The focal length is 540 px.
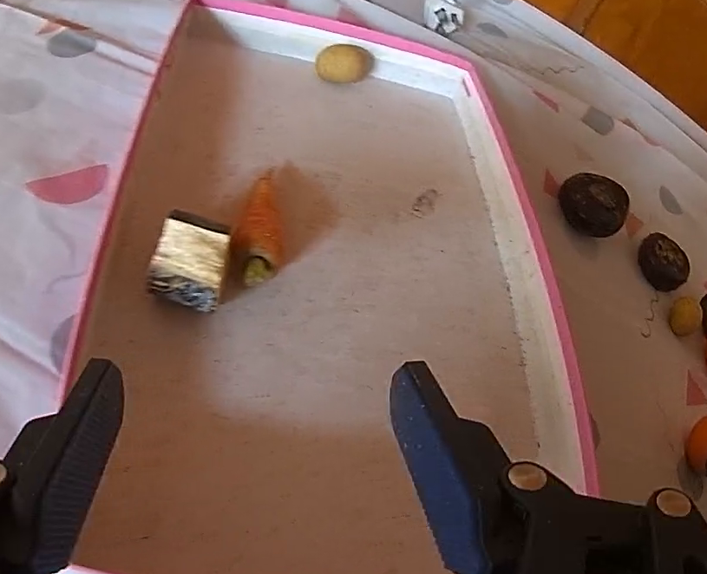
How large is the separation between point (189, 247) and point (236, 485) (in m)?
0.082

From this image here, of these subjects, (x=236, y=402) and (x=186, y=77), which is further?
(x=186, y=77)

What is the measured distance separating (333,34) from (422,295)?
17.4cm

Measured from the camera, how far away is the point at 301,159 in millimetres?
259

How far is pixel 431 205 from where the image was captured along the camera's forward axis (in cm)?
27.4

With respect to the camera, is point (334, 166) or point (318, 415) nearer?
point (318, 415)

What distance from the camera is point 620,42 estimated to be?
0.475m

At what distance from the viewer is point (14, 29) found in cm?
24.9

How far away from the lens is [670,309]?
0.321m

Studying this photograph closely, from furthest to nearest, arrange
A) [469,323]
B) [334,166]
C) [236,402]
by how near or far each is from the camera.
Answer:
[334,166]
[469,323]
[236,402]

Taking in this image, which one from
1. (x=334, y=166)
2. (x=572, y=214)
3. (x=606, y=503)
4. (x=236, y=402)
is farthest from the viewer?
(x=572, y=214)

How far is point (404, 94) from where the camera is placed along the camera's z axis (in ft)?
1.063

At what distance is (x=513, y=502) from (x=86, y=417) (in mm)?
76

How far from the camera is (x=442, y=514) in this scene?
0.291ft

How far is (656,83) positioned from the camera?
0.490 meters

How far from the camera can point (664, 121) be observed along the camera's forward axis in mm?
475

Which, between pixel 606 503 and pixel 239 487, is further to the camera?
pixel 239 487

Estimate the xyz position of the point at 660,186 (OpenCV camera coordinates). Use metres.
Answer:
(0.274, -0.078, 0.409)

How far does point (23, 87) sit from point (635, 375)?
373 mm

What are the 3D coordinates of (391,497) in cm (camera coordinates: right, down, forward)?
(1.6, 7.6, 18.4)

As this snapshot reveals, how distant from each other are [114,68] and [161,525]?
23.8cm

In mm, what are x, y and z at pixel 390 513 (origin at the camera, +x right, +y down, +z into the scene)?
(16, 81, 180)

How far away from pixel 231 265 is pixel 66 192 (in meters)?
0.080
